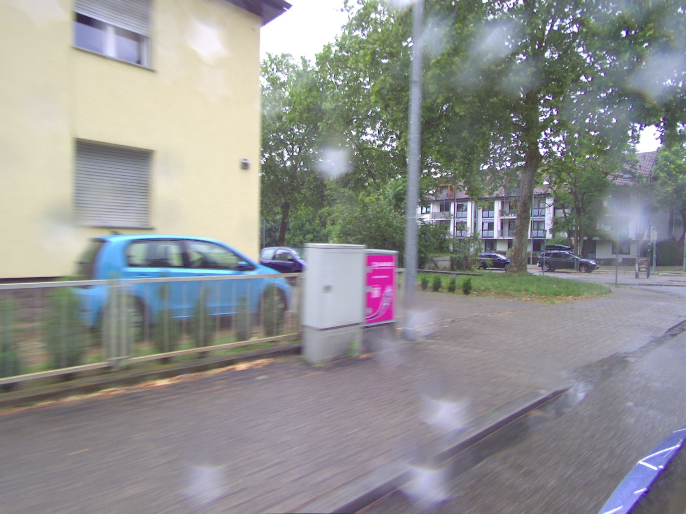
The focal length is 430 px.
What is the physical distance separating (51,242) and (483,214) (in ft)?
200

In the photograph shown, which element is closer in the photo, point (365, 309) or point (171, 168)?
point (365, 309)

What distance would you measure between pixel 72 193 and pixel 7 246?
1.31 metres

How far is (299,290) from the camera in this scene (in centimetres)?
546

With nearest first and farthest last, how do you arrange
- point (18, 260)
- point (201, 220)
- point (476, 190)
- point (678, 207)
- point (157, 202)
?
1. point (18, 260)
2. point (157, 202)
3. point (201, 220)
4. point (476, 190)
5. point (678, 207)

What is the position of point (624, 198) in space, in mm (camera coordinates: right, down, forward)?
(31858, -6376, 51069)

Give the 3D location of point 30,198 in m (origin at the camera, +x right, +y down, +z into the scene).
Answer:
(-5.17, -0.94, 6.65)

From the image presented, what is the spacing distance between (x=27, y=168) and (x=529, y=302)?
11228 mm

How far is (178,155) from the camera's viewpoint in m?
8.50

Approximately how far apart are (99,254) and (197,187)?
3.62 m

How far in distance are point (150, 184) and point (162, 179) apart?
0.99ft

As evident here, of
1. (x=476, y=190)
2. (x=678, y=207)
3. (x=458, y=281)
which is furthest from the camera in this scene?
(x=678, y=207)

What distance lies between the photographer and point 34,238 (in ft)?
21.9

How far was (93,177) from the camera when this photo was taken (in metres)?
7.57

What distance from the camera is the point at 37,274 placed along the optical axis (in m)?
6.76

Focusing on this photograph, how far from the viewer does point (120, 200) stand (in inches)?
313

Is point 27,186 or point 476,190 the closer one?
point 27,186

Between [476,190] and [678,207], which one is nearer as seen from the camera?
[476,190]

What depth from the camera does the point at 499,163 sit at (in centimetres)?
2510

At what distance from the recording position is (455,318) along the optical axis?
812 cm

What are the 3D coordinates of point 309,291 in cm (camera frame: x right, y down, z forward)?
(-42, 40, 516)

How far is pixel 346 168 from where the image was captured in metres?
33.7

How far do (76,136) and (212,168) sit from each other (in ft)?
8.79
